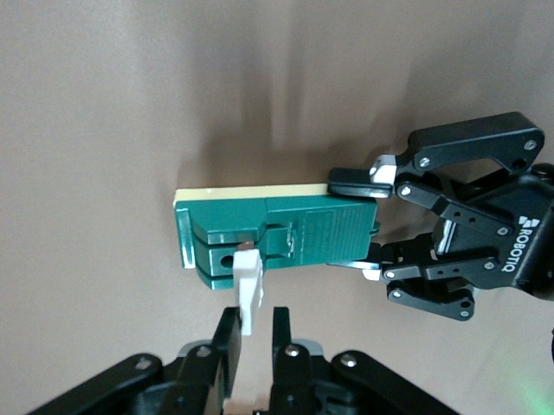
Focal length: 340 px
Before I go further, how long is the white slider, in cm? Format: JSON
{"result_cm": 4.1}
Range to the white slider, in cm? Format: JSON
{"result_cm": 16.2}
